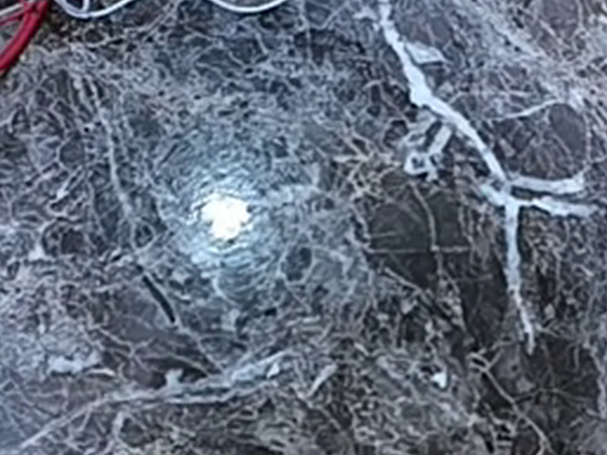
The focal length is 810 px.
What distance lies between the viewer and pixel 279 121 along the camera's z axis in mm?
252

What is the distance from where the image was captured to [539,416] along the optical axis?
7.99 inches

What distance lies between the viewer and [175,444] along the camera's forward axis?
0.683 feet

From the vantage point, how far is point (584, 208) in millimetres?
230

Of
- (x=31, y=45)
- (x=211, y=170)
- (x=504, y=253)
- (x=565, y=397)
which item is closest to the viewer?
(x=565, y=397)

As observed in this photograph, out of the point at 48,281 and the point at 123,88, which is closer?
the point at 48,281

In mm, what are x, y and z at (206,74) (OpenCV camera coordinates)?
(-32, -50, 263)

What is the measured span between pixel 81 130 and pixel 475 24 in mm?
135

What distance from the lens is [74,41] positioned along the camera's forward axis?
27.5 centimetres

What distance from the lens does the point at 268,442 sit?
20.7 cm

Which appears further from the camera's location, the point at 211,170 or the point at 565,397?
the point at 211,170

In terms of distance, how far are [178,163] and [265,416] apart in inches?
3.30

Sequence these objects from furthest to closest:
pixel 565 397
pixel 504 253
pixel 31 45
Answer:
1. pixel 31 45
2. pixel 504 253
3. pixel 565 397

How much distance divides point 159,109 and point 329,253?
7.6 cm

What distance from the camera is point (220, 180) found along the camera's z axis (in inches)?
9.58

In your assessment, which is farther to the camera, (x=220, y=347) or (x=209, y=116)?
(x=209, y=116)

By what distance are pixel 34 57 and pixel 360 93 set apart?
0.382 feet

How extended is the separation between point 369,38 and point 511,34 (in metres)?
0.05

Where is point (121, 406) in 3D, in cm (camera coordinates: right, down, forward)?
(-5.0, 4.8, 21.4)

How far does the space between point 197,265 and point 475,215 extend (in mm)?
82

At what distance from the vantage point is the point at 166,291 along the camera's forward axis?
9.00 inches

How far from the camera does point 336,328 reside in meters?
0.22

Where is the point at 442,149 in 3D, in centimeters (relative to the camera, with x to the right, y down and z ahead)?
(4.2, -2.4, 24.2)
